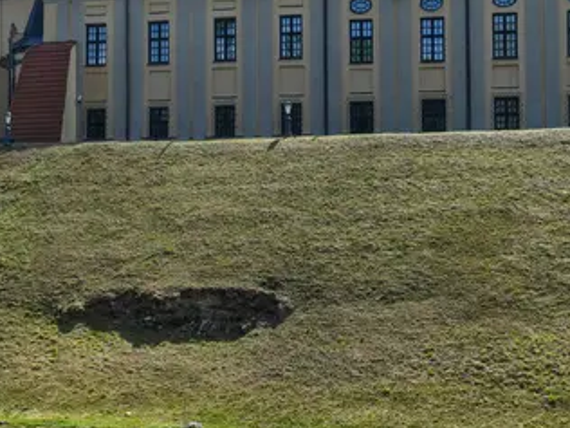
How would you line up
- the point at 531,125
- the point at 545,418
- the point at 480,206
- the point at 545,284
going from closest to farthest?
the point at 545,418
the point at 545,284
the point at 480,206
the point at 531,125

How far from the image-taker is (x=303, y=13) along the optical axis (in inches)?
1719

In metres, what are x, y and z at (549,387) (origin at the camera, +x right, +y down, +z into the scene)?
(5.29, 3.46, 20.02)

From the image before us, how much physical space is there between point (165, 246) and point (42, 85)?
18248 mm

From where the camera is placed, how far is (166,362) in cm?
2292

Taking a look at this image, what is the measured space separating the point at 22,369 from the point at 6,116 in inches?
953

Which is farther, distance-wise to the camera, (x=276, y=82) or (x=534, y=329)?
(x=276, y=82)

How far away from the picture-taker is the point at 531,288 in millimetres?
23559

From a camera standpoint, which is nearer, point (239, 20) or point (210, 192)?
point (210, 192)

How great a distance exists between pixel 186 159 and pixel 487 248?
40.5ft

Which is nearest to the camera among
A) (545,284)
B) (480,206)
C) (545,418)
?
(545,418)

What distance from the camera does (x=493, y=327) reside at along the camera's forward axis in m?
22.2

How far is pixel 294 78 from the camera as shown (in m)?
43.5

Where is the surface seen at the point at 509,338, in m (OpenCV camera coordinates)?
(4.88, 2.70, 21.70)

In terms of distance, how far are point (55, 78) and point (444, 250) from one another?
77.3 feet

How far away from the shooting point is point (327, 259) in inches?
1029

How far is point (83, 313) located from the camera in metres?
25.2

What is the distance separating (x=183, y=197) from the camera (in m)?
31.0

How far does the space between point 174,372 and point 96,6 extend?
27.2 metres

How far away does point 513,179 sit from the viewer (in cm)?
2955

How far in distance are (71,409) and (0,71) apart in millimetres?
29002

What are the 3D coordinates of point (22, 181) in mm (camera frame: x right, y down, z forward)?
(-8862, -1101, 33768)
